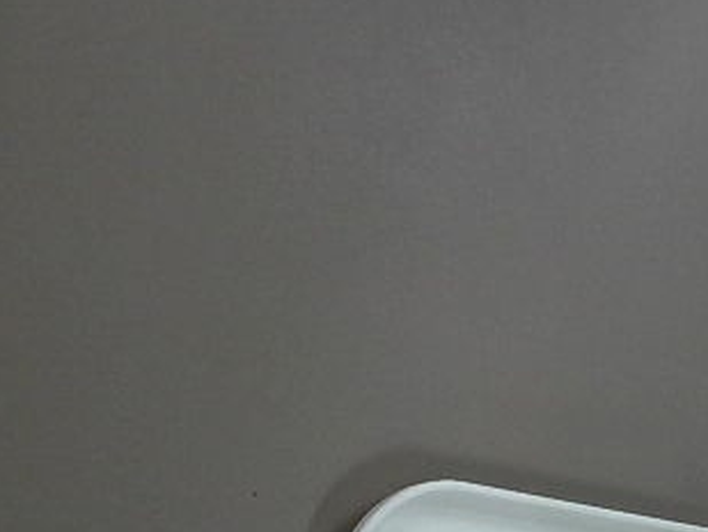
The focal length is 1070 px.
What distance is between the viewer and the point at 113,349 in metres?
0.30

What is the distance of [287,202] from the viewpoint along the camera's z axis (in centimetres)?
32.3

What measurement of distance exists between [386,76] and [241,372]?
0.343 feet

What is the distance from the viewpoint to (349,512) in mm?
321

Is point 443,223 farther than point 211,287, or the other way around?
point 443,223

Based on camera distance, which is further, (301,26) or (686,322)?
(686,322)

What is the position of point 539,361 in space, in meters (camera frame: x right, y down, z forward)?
(0.062, 0.032, 0.354)

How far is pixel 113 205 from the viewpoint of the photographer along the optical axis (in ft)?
0.99

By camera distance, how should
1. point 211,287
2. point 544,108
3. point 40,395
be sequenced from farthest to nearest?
point 544,108 → point 211,287 → point 40,395

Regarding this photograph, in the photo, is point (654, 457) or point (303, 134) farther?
point (654, 457)

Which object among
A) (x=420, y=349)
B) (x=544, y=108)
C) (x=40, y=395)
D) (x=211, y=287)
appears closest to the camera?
(x=40, y=395)

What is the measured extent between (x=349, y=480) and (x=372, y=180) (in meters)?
0.09

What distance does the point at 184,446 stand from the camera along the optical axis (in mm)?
303

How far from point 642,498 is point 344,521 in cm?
11.4

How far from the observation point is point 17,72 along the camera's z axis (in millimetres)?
296

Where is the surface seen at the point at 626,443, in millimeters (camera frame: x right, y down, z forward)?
(95, 62, 365)

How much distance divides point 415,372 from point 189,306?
7.5 cm

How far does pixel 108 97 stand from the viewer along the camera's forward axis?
1.001ft

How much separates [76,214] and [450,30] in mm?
135

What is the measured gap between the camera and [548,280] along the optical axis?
1.176ft

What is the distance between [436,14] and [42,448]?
0.596 feet

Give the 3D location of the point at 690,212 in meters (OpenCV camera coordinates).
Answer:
(0.124, -0.020, 0.387)

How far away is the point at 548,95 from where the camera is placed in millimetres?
366
